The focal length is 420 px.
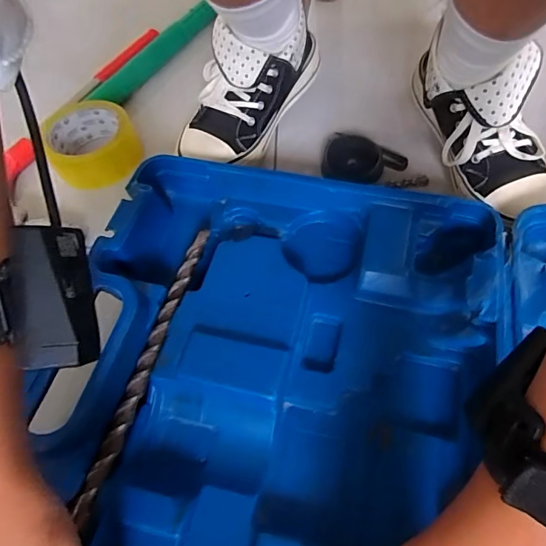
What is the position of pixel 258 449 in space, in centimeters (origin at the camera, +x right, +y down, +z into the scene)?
(-1.0, 14.0, 34.4)

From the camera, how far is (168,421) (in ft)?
1.174

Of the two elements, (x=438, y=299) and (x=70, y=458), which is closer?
(x=70, y=458)

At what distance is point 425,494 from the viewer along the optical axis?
11.96 inches

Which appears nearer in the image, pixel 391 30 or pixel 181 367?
pixel 181 367

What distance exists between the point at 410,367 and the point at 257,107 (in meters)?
0.310

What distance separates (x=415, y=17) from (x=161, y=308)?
0.627 meters

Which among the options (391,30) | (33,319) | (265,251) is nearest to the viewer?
(33,319)

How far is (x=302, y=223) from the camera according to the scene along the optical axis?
438mm

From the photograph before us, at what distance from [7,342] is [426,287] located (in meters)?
0.304

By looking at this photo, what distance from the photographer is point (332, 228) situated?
16.91 inches

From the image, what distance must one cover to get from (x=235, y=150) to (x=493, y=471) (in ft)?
1.284

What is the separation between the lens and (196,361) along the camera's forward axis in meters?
0.352

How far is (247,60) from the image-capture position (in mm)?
426

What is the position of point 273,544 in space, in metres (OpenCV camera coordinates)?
(0.001, 0.186, 0.298)

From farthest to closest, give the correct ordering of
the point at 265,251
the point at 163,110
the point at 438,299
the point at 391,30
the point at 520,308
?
1. the point at 391,30
2. the point at 163,110
3. the point at 265,251
4. the point at 438,299
5. the point at 520,308

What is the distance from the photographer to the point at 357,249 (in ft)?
1.341

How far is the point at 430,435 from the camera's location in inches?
12.65

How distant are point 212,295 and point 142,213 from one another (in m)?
0.111

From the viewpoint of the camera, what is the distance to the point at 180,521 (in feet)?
0.996

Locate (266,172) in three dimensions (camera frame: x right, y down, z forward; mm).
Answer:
(-5, -101, 426)

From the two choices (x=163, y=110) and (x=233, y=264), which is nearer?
(x=233, y=264)

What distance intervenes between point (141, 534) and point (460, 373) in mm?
268
